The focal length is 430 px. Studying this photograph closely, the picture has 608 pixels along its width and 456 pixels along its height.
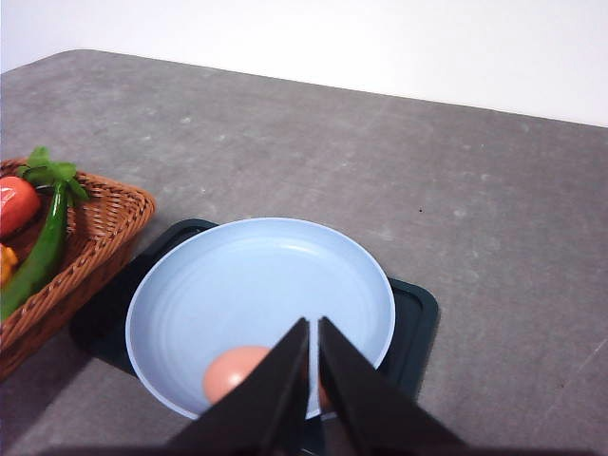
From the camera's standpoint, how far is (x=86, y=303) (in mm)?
357

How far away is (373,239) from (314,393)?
183 mm

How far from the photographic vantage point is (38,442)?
27.7 cm

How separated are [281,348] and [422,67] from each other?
25.25 inches

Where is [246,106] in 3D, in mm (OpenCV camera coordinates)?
(-102, -187, 671)

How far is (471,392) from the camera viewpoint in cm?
30.3

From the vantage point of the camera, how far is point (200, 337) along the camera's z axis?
0.329 m

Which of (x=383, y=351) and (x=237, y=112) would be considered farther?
(x=237, y=112)

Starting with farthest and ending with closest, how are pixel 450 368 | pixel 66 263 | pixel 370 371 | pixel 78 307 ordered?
pixel 66 263 > pixel 78 307 > pixel 450 368 > pixel 370 371

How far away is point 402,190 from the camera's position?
493mm

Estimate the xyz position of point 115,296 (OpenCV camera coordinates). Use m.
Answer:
(-0.166, 0.059, 0.364)

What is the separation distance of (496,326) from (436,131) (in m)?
0.334

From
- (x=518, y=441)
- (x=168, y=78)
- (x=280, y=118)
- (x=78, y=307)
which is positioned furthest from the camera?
(x=168, y=78)

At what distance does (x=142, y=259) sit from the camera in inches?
15.67

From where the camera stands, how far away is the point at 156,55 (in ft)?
2.751

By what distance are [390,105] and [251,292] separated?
42.6 centimetres

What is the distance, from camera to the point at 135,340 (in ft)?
1.002

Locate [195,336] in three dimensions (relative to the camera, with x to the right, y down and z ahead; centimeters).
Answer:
(-8.9, 8.4, 32.9)

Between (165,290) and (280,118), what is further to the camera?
(280,118)

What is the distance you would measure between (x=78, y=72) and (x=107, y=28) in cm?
12.5

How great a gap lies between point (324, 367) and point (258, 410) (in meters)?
0.025

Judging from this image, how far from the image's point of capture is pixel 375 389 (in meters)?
0.082
